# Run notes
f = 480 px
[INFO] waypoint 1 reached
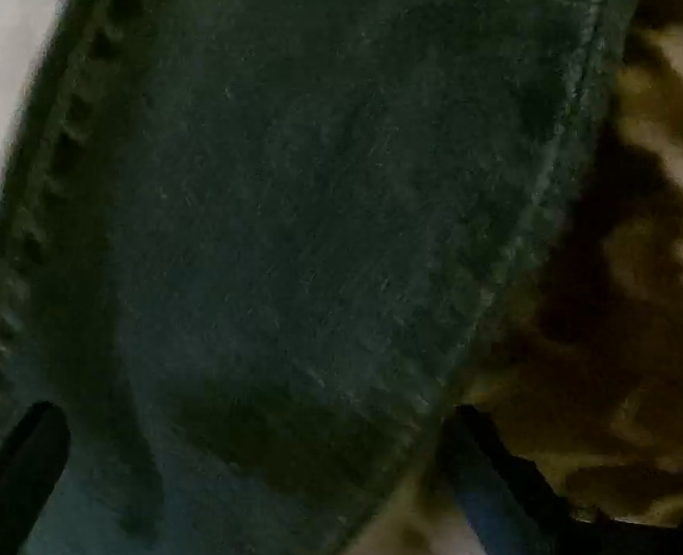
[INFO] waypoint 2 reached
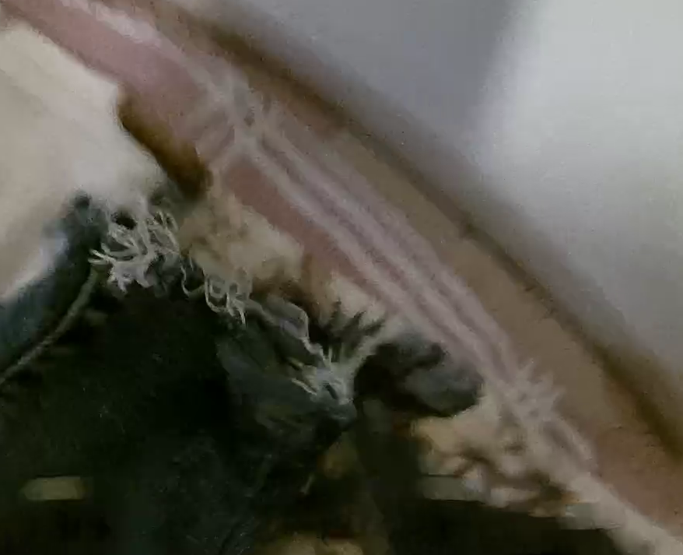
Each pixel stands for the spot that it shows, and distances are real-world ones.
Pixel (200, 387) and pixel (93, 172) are 7.7 centimeters apart.
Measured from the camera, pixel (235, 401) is 12.0 centimeters away.
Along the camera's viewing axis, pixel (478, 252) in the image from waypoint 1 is 8.4 centimeters out.
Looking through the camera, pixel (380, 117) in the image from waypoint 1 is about 8.7 centimeters away.
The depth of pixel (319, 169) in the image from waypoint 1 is 9.2 centimeters.
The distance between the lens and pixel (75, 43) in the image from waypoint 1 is 10.0 centimeters.
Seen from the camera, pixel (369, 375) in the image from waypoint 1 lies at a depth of 9.5 centimeters.
